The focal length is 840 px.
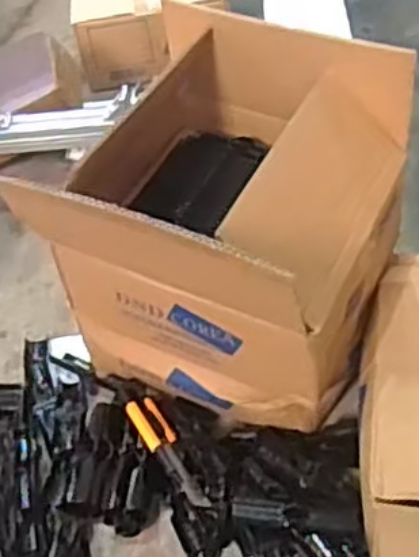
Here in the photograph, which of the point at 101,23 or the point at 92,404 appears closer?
the point at 92,404

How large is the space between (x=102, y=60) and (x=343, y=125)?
70.6cm

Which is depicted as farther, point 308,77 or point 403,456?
point 308,77

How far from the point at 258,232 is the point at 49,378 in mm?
434

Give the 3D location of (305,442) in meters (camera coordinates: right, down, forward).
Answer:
(0.108, 0.181, 0.957)

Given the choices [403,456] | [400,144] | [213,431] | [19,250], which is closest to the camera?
[403,456]

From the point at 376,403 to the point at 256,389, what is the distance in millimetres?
125

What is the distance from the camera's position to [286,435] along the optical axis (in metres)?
0.955

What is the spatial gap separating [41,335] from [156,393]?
209 mm

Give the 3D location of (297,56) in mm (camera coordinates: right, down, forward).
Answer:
(97, -244, 896)

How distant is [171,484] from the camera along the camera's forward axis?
0.939m

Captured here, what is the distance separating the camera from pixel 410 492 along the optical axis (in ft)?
2.562

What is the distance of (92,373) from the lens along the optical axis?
1085 mm

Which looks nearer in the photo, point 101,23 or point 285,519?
point 285,519

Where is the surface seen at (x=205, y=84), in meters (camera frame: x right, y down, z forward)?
(-0.005, -0.235, 0.998)

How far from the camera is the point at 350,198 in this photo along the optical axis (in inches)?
33.53

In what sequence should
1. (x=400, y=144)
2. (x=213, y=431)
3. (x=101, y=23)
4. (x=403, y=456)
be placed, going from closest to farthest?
(x=403, y=456) → (x=400, y=144) → (x=213, y=431) → (x=101, y=23)

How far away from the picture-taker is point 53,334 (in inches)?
45.38

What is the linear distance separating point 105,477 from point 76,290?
208mm

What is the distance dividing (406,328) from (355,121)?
23.6 centimetres

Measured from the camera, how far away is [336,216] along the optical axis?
2.746 ft

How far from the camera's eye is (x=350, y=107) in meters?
0.873

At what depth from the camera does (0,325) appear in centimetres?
116.3
